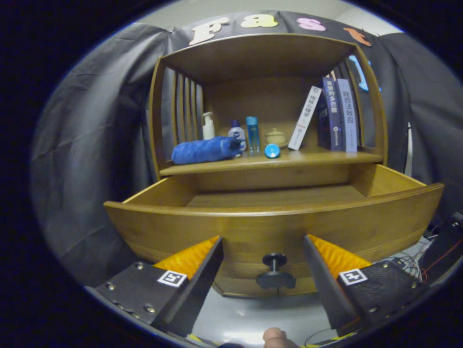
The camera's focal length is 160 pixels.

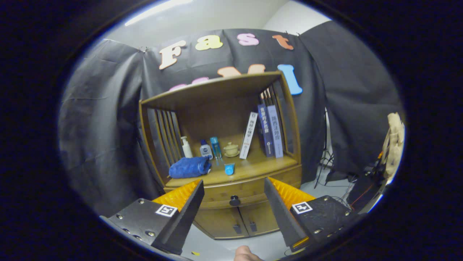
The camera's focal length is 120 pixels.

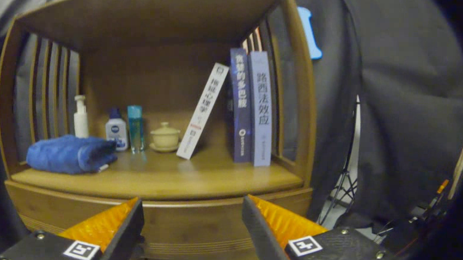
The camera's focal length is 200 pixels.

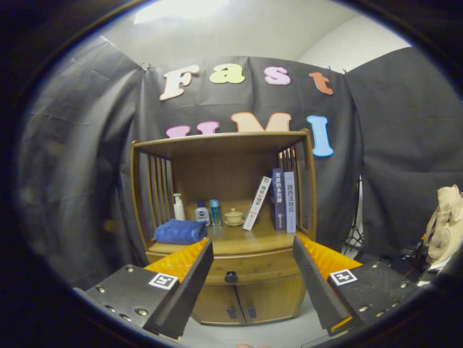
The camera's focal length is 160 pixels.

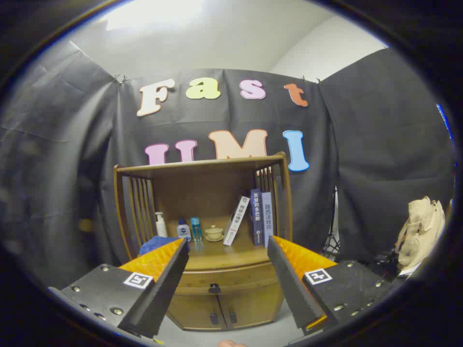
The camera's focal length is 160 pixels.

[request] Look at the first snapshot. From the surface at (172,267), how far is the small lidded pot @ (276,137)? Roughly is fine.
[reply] ~51 cm
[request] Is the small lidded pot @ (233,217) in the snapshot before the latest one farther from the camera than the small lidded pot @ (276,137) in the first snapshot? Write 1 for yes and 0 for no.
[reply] 1
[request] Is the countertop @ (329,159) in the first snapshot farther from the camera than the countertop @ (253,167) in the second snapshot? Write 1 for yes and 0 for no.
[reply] 0
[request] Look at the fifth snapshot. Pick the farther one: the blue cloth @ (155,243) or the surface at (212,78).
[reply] The surface at (212,78)
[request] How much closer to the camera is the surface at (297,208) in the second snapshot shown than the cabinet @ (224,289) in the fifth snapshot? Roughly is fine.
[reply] 32 cm
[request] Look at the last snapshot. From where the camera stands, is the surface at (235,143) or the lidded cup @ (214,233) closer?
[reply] The lidded cup @ (214,233)
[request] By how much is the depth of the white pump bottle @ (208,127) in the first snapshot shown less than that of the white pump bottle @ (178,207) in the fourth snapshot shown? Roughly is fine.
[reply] 10 cm
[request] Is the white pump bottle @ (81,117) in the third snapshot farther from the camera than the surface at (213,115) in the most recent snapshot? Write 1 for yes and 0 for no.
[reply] 0
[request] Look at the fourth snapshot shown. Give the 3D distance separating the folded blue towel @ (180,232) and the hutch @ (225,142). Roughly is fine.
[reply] ~37 cm
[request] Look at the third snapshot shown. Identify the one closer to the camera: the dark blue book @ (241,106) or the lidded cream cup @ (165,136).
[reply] The dark blue book
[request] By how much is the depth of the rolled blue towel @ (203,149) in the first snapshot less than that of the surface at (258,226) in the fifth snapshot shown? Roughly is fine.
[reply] 20 cm
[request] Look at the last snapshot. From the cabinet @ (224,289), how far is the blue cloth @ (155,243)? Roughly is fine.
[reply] ~33 cm
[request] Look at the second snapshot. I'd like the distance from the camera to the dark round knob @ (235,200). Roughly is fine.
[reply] ~35 cm
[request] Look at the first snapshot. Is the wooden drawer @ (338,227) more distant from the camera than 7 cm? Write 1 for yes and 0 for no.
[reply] 1
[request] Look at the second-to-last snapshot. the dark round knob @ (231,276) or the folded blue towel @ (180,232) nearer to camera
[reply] The dark round knob
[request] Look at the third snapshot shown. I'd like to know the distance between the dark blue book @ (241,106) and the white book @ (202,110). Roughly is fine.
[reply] ~9 cm
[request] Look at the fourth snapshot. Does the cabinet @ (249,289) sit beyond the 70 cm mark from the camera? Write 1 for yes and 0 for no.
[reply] 0
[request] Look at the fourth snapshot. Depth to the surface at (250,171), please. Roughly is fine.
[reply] ~78 cm
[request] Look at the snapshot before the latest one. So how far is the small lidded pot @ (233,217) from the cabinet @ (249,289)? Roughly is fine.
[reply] ~35 cm
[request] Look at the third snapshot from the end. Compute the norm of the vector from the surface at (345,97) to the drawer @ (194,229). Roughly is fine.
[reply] ~90 cm
